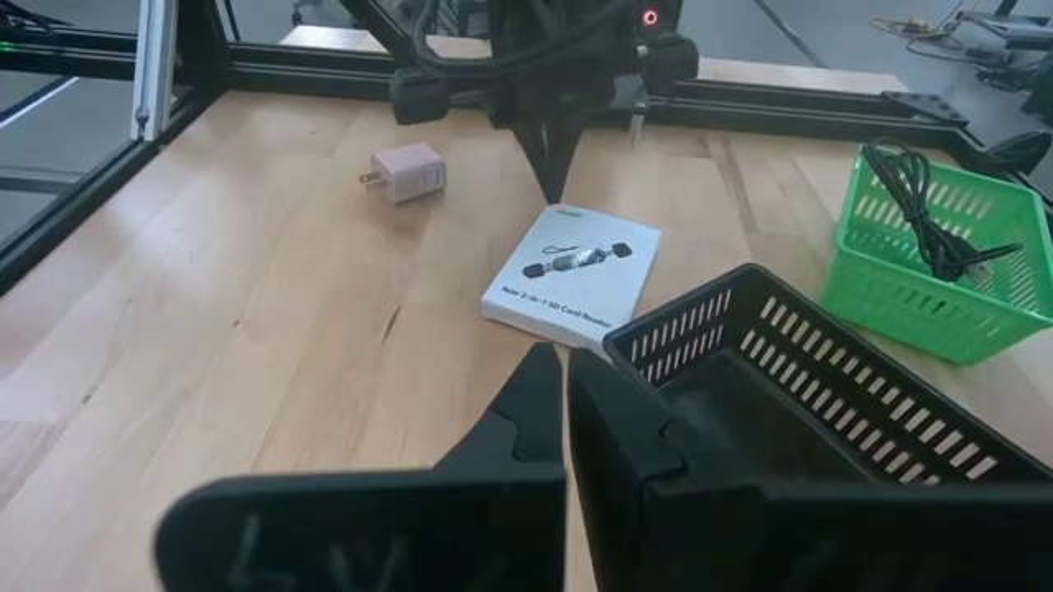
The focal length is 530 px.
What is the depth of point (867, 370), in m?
0.257
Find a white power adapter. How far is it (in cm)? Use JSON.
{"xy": [407, 173], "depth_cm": 39.0}
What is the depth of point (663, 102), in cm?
51.8
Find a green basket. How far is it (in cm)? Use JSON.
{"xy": [963, 319], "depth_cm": 29.6}
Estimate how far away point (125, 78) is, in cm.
51.2
